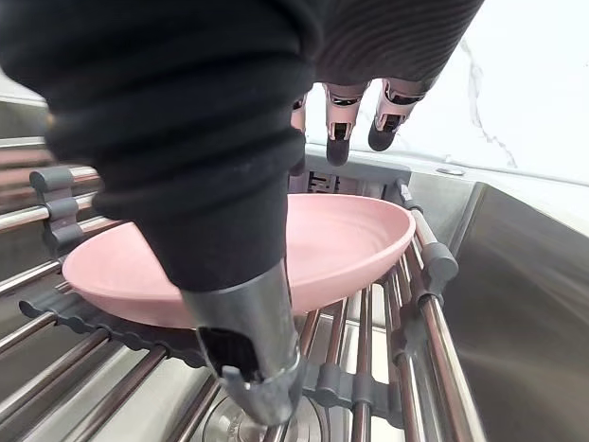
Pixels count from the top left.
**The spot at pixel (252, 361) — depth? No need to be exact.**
I'd say 70 millimetres.

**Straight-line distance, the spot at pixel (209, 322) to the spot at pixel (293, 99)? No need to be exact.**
50 millimetres

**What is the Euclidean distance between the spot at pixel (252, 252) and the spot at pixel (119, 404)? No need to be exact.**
About 120 millimetres, straight-line.

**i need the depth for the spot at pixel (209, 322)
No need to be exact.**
About 64 millimetres.

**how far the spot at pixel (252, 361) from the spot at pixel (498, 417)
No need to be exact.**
165 millimetres

